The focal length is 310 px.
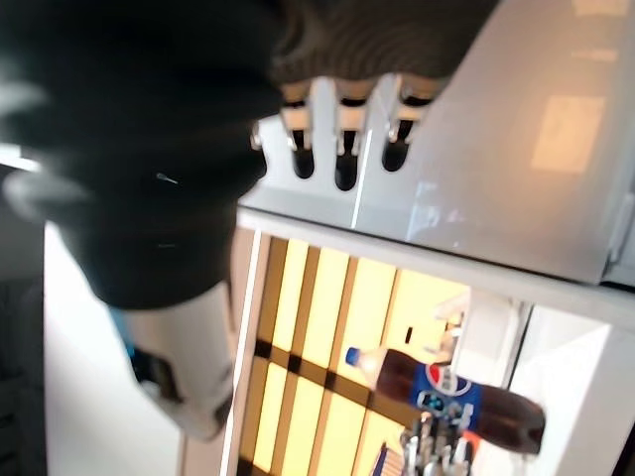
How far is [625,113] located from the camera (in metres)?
0.267

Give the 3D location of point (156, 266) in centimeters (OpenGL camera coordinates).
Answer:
(-3.2, -0.3, -6.7)

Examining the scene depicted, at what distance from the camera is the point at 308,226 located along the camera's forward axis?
377 mm

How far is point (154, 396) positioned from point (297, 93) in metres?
0.115

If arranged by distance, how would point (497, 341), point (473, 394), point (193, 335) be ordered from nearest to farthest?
point (193, 335), point (473, 394), point (497, 341)

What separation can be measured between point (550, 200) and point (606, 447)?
0.231 m

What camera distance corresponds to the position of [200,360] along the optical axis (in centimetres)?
8.6

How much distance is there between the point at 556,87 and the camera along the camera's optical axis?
11.23 inches

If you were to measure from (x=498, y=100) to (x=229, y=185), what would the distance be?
0.344m

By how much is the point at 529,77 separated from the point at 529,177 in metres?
0.092

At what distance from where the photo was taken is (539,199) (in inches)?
11.80

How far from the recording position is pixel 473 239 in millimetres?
328

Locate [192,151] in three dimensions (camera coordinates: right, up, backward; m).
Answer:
(-0.020, 0.019, -0.057)

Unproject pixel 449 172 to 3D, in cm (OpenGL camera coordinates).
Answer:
(15.4, 8.7, -33.2)

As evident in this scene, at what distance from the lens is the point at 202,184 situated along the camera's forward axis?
2.40 inches

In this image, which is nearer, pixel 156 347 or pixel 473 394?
pixel 156 347

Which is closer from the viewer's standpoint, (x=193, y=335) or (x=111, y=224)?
(x=111, y=224)

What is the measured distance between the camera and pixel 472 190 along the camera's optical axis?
1.065ft

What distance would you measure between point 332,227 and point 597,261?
261 mm

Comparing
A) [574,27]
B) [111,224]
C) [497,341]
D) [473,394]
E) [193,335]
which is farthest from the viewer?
[497,341]

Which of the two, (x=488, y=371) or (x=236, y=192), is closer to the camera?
(x=236, y=192)

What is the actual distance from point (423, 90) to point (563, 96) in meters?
0.287

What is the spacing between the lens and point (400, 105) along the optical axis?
0.418 feet
